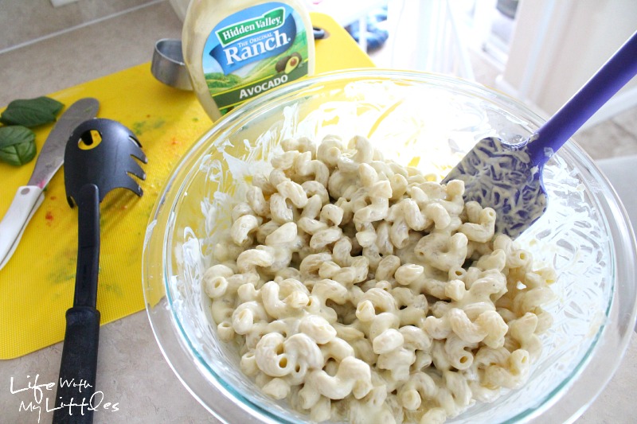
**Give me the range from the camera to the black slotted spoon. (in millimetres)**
538 mm

